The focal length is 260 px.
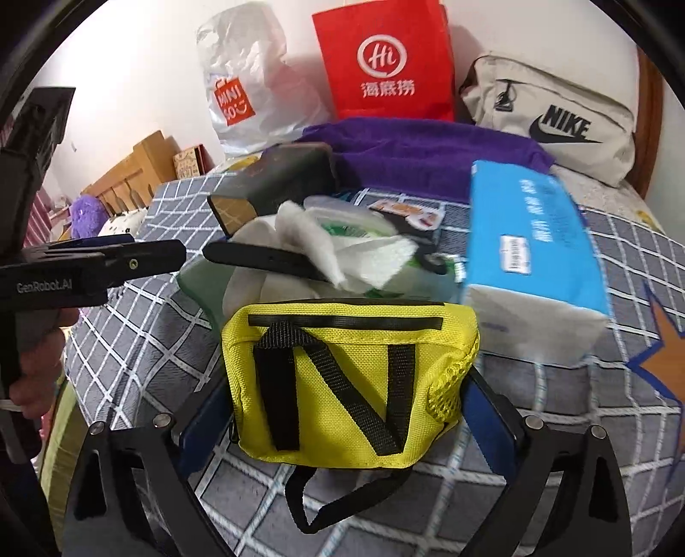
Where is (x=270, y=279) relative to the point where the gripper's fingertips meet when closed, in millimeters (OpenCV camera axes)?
(-41, -43, 4)

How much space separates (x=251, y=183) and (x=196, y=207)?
0.679 ft

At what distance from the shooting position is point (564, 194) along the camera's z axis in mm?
143

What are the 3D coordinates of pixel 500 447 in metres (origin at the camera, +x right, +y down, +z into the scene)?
(0.049, 0.050, 0.063)

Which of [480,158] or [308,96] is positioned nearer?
[480,158]

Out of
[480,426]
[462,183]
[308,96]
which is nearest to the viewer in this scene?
[480,426]

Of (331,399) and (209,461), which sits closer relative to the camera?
(331,399)

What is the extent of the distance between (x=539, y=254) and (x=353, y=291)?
0.098 meters

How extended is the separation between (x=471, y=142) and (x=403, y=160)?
192 millimetres

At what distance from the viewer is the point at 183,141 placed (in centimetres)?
70.2

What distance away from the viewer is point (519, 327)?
11.5cm

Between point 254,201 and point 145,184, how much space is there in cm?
104.4

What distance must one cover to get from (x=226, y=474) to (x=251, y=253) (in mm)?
130

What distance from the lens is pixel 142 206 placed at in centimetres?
96.1

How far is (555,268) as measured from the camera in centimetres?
10.2

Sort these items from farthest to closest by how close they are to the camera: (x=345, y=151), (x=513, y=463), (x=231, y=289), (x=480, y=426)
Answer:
(x=345, y=151), (x=231, y=289), (x=480, y=426), (x=513, y=463)

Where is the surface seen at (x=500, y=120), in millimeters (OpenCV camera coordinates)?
(245, -275, 304)

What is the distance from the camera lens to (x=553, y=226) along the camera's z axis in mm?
119

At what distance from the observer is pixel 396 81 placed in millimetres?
341

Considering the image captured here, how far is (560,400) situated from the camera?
0.348 feet

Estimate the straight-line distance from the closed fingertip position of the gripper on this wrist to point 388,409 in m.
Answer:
0.039

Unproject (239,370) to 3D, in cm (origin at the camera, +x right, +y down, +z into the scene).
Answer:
(-4.0, 2.9, 8.9)

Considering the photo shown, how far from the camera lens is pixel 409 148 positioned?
12.62 inches

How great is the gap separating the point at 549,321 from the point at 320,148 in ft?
0.831

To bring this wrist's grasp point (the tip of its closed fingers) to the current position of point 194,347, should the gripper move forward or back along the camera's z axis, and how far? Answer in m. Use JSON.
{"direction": "forward", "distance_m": 0.050}

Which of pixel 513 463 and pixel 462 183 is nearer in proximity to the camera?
pixel 513 463

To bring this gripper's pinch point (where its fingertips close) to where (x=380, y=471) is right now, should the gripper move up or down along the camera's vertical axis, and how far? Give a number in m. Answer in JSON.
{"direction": "down", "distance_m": 0.056}
